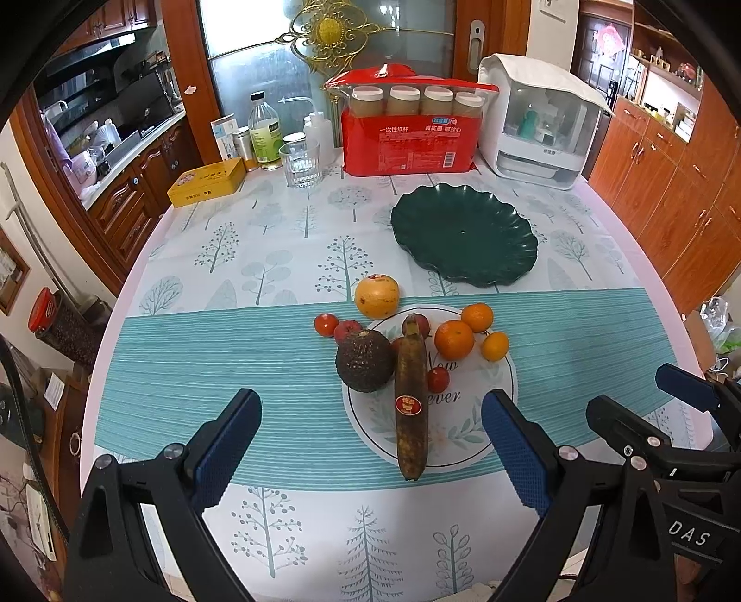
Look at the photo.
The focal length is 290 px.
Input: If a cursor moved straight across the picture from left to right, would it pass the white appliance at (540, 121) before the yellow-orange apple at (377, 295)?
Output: no
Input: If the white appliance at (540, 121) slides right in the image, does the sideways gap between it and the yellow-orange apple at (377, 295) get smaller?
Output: no
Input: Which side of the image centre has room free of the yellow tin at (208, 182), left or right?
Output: right
